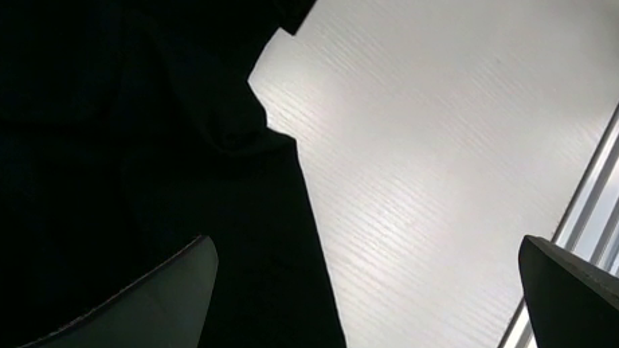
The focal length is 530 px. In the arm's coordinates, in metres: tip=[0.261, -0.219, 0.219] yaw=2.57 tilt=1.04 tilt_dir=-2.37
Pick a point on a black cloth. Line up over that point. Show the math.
Black cloth: pixel (106, 12)
Going straight down, the gripper lands at: (253, 248)
Error right in the picture ≈ -0.093 m
Error up in the picture ≈ 0.139 m
Picture right, in the arm's axes = (cos(yaw), sin(yaw)) = (cos(2.57), sin(2.57)) = (-0.841, 0.541)
Picture up, in the arm's axes = (-sin(yaw), cos(yaw)) = (-0.541, -0.841)
Move = error right × picture right + error up × picture up = -0.093 × (-0.841, 0.541) + 0.139 × (-0.541, -0.841) = (0.003, -0.167) m
New position = tip + move = (0.261, -0.219) + (0.003, -0.167) = (0.264, -0.386) m
Distance to move = √(0.003² + (-0.167)²) = 0.167 m
Already lined up (within 0.02 m)? 0.167 ≥ 0.02, so no
